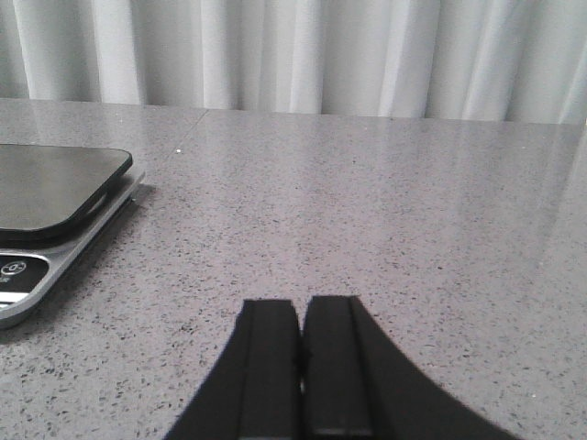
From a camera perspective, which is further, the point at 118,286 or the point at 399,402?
the point at 118,286

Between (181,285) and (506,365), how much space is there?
18.2cm

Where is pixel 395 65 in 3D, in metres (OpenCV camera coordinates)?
(0.152, -0.208, 0.657)

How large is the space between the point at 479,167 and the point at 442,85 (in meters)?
0.233

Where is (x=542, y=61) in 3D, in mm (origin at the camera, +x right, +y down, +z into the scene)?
(359, -210, 650)

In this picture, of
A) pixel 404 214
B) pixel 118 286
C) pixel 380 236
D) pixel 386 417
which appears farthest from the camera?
pixel 404 214

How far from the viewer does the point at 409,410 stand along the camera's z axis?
0.067 m

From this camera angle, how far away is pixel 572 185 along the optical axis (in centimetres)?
45.3

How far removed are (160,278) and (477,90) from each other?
1.853 feet

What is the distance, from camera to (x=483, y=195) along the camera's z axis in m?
0.419

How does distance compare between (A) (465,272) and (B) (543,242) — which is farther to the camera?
(B) (543,242)

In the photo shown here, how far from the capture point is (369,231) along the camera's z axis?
1.136 ft

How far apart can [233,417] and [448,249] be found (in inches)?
11.26

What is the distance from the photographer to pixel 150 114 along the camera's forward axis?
0.640 metres

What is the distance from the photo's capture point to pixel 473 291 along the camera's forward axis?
0.281 metres

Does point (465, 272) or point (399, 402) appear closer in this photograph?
point (399, 402)

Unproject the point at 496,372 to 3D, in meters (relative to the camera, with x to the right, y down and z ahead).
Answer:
(0.100, 0.079, 0.220)

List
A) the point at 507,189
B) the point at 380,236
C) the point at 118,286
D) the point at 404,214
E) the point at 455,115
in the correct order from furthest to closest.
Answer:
the point at 455,115 > the point at 507,189 > the point at 404,214 > the point at 380,236 > the point at 118,286

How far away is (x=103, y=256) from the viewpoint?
30.0 centimetres

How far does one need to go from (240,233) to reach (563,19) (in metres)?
0.571

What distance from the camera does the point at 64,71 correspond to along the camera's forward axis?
68.1 cm

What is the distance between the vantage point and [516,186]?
1.457 feet

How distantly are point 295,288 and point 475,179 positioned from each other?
0.270 meters
